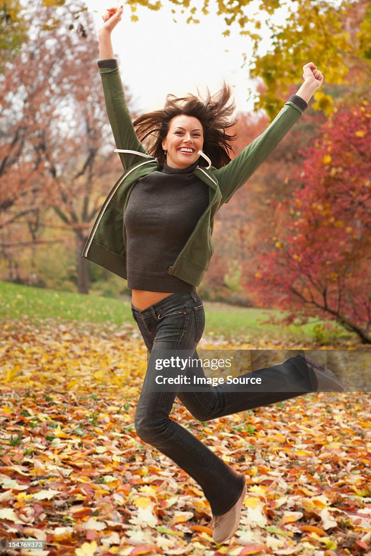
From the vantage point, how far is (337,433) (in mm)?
4871

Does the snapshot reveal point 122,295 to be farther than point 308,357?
Yes

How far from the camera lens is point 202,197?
2.55 meters

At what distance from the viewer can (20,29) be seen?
41.3 ft

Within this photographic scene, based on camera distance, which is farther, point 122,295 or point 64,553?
point 122,295

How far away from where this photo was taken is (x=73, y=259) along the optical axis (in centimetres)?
2231

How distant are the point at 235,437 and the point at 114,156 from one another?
16111 millimetres

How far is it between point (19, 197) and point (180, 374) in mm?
13373

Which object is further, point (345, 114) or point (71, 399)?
point (345, 114)

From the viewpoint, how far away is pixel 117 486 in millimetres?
3484

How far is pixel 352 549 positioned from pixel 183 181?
2202mm

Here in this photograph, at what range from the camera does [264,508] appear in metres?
3.35

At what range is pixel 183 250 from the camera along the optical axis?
2434 millimetres

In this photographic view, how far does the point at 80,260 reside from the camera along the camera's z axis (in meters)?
20.4

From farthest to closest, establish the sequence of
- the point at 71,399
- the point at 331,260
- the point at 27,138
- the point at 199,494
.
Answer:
the point at 27,138, the point at 331,260, the point at 71,399, the point at 199,494

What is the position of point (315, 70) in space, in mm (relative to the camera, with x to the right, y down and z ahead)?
(652, -1043, 2688)

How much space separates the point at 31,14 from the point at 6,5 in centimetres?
899

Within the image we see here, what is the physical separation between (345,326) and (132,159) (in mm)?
7432

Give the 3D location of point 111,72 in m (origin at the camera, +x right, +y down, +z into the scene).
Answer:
(-0.36, -1.00, 2.61)

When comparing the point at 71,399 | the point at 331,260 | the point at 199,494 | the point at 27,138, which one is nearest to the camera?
the point at 199,494

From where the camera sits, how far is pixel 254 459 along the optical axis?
13.8 feet

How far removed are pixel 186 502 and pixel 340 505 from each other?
3.27 feet

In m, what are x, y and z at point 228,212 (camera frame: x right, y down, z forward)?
(1.91, -2.87, 23.48)
